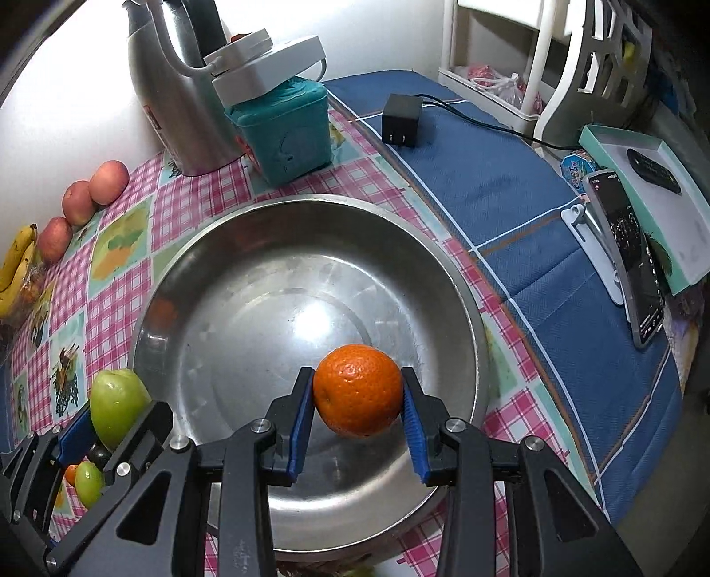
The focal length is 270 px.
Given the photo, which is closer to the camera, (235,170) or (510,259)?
(510,259)

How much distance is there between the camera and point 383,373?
0.099 meters

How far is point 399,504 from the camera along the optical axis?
10.9 centimetres

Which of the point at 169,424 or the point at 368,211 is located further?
the point at 368,211

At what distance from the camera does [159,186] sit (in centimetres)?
26.4

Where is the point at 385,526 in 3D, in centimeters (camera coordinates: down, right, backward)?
(10.7, 1.5, -10.0)

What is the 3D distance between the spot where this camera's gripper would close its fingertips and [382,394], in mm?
36

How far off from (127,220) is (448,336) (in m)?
0.375

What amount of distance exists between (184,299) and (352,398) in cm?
15.4

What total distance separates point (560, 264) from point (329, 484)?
0.790 feet

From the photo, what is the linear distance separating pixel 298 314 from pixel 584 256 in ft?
0.843

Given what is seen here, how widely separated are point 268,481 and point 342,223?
15.7cm

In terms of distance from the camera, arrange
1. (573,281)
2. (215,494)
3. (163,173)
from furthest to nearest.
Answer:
(163,173)
(573,281)
(215,494)

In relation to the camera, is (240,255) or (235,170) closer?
(240,255)

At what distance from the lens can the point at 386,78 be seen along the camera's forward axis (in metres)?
0.334

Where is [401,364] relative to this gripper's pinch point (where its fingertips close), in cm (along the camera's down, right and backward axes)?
(-0.1, 2.8, -3.1)

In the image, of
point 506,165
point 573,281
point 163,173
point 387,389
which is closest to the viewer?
point 387,389

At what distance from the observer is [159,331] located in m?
0.161

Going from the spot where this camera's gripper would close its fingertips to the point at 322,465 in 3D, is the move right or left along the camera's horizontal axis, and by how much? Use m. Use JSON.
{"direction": "left", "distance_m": 0.019}

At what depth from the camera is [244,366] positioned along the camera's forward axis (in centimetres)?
16.9

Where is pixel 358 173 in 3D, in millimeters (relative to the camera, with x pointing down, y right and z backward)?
(-122, 4, -232)

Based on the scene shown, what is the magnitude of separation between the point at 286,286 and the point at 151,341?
11.1 centimetres

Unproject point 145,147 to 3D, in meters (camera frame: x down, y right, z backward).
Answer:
(-0.255, -0.335, -0.284)

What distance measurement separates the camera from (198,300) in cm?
18.2

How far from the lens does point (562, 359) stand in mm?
152

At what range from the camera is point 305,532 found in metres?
0.110

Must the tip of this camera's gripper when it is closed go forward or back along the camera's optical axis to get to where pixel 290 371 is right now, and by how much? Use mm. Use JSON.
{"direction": "forward", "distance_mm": 36}
